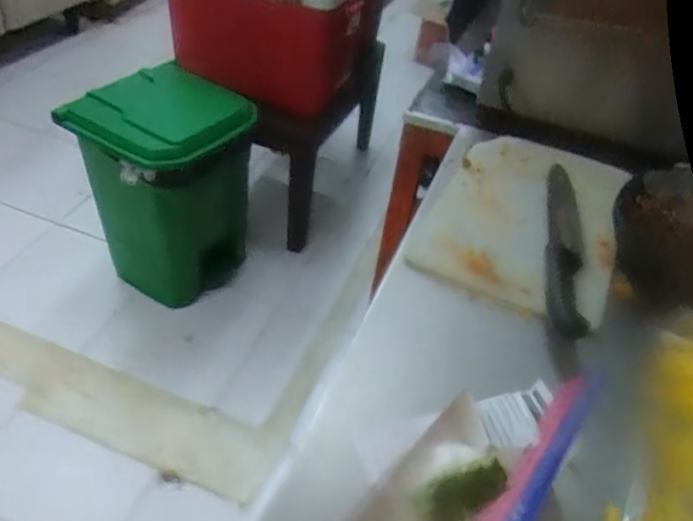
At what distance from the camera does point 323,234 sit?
2.187m

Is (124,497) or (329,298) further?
(329,298)

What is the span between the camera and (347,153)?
2308 mm

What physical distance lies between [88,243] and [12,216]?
440mm

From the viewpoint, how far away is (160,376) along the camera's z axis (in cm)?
170.4

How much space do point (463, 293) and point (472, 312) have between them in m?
0.025

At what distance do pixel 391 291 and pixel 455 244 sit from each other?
119mm

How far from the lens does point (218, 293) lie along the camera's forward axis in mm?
1935

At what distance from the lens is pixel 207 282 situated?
1943 millimetres

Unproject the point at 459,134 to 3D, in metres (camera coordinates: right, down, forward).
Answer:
(0.185, -0.206, 0.977)

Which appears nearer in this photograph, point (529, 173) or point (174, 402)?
point (529, 173)

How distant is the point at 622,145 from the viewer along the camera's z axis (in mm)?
1030

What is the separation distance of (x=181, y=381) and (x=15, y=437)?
0.426 m

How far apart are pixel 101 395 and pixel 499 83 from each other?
1.240 metres

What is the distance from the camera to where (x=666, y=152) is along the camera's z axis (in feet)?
3.383

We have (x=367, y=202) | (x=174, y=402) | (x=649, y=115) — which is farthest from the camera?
(x=367, y=202)

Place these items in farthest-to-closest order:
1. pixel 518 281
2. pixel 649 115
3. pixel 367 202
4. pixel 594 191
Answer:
pixel 367 202
pixel 649 115
pixel 594 191
pixel 518 281

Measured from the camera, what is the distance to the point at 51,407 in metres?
1.521

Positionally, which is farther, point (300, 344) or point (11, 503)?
point (300, 344)

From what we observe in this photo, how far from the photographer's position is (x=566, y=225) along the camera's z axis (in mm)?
762

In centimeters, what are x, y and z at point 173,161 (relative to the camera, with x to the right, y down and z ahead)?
(-43.3, -24.7, 149.2)

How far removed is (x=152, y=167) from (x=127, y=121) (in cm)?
21.7

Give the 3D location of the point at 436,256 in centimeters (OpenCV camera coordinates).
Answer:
(10.9, -0.5, 72.4)
